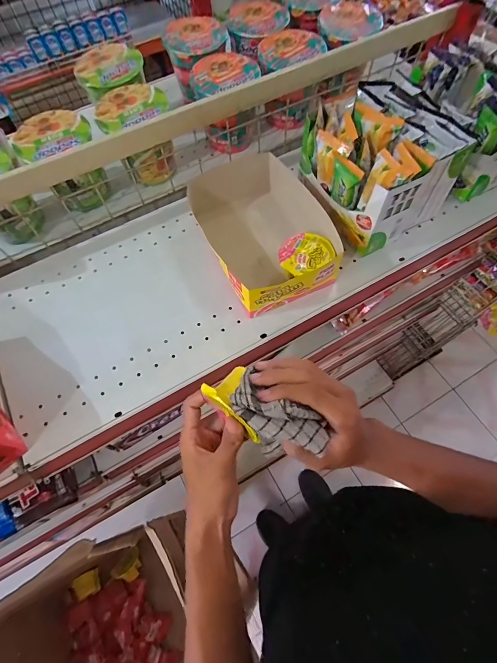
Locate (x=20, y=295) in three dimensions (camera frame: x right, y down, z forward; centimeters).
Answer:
(-33.8, -5.3, 49.5)

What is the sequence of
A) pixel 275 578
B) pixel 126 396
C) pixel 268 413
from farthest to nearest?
1. pixel 275 578
2. pixel 126 396
3. pixel 268 413

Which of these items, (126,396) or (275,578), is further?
(275,578)

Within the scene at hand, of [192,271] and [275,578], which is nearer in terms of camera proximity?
[192,271]

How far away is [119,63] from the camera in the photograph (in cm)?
52.4

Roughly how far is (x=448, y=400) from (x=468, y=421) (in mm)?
109

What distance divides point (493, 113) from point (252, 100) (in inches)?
12.84

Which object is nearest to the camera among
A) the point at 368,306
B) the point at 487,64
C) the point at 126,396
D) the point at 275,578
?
the point at 126,396

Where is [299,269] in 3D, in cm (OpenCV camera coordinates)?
(6.8, -8.2, 44.1)

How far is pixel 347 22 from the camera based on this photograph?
0.56 m

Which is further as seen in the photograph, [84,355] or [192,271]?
[192,271]

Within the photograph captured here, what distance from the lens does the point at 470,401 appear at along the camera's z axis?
57.64 inches

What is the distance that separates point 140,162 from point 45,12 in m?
1.46

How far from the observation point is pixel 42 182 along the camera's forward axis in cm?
47.5

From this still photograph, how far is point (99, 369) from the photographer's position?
440mm

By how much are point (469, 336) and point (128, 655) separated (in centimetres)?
167.8

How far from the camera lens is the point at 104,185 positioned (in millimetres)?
549

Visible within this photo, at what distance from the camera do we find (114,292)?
488 mm

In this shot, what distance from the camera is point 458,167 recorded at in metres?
0.45

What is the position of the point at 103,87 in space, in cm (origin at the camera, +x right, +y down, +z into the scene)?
(-22.7, -38.0, 52.1)

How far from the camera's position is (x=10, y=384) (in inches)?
17.24

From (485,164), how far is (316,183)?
0.23m

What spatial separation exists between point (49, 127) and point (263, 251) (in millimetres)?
361
